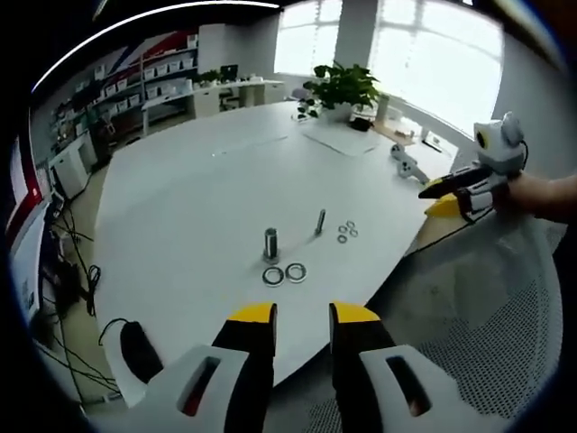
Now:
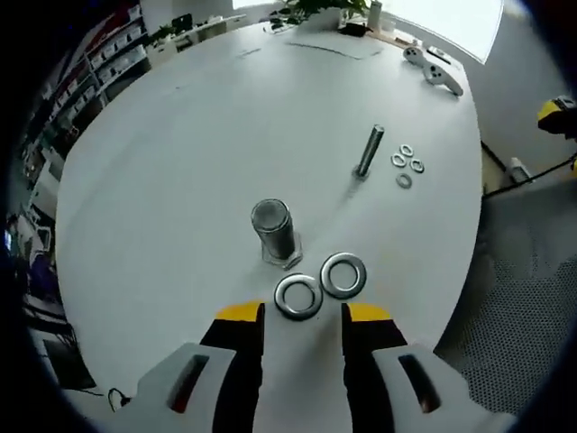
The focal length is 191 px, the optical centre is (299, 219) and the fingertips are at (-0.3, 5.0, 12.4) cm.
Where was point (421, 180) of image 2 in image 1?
[353, 240]
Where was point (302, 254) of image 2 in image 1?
[280, 259]
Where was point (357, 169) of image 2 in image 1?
[316, 229]
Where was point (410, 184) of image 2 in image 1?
[345, 241]
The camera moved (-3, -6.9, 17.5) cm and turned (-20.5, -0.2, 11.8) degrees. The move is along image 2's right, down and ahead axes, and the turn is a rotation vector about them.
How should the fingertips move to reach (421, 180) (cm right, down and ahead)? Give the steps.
Match in image 1: (353, 240)
Lens distortion: too large to triangulate
Estimated depth ~ 17.5 cm
Right of the camera ~ 13.3 cm
Down from the camera ~ -4.3 cm
Offset = (right, down, depth) - fingertips = (13.3, -4.3, 17.5) - (-0.3, 5.0, 12.4) = (13.6, -9.3, 5.1) cm
Between the fingers? no
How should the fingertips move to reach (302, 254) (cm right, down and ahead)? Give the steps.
Match in image 1: (280, 259)
Lens distortion: small
With the camera's turn undone = (280, 259) rotated by (20.5, 0.2, -11.8) degrees = (282, 193)
Parallax in y = 193 - 254 = -61 px
Pixels from centre = 193 - 219 = -26 px
Depth = (focal length * move down - pixels from centre * move ahead) / parallax = (191 * (-6.9) - (-26) * 17.5) / (-61) = (-1317.9 - (-455)) / (-61) = -862.9 / (-61) = 14.1 cm
Right of the camera = (x - centre x) * depth / focal length = (302 - 299) * 14.1 / 191 = 0.2 cm
Down from the camera = (y - centre y) * depth / focal length = (254 - 219) * 14.1 / 191 = 2.6 cm
Offset = (right, down, depth) - fingertips = (0.2, 2.6, 14.1) - (-0.3, 5.0, 12.4) = (0.5, -2.4, 1.7) cm
Between the fingers? no
